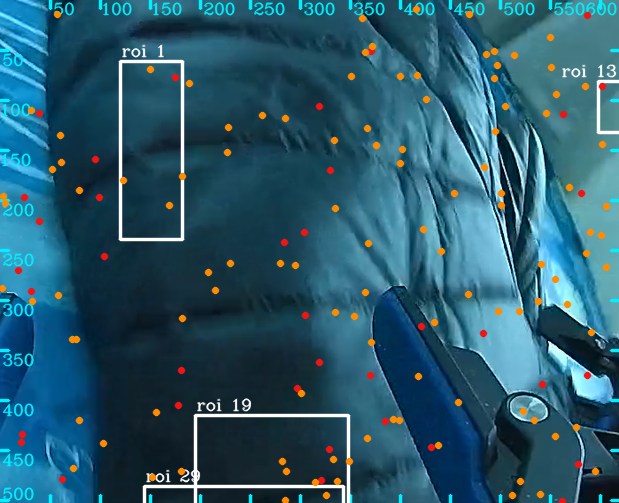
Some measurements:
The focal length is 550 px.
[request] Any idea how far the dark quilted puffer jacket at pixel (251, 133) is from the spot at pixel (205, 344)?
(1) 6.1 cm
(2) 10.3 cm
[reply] 1
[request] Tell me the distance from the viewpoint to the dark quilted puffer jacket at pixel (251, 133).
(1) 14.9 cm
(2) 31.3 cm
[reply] 1
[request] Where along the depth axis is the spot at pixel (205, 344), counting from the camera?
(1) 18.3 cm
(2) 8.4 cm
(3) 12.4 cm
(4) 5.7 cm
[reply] 3
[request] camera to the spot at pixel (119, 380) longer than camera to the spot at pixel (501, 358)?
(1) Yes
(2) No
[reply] 2
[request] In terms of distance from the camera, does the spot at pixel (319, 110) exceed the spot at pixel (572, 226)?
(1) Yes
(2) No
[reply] 2
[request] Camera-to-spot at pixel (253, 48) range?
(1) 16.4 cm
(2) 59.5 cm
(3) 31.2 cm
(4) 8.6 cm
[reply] 1
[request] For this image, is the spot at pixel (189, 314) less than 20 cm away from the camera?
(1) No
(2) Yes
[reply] 2
